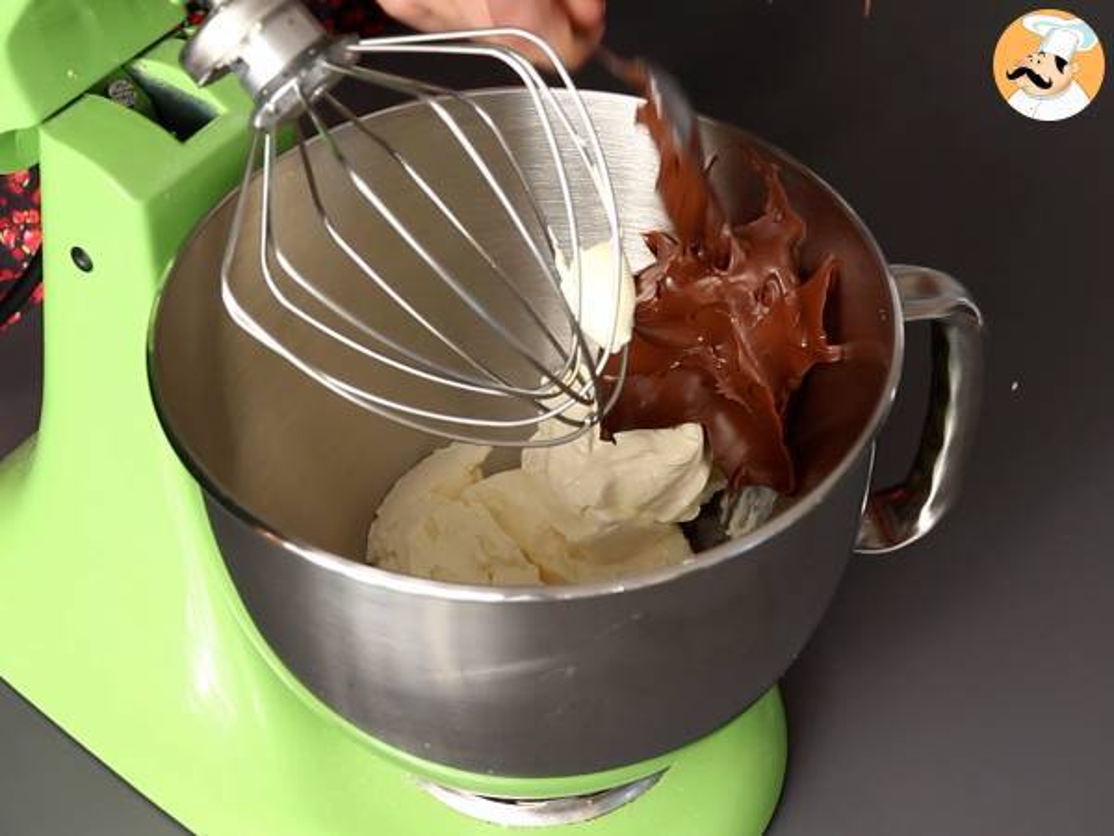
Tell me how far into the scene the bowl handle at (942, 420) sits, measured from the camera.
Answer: 68.2 centimetres
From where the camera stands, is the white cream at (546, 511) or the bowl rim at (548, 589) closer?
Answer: the bowl rim
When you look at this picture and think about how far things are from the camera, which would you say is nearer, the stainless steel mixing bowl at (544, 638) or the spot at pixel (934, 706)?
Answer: the stainless steel mixing bowl at (544, 638)
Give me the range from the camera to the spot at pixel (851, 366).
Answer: 66.5 centimetres
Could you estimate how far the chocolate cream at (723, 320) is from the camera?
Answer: 69.2 centimetres
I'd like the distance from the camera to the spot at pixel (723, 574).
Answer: 56.8 centimetres
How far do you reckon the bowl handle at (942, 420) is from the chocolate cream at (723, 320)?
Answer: 7.8 centimetres
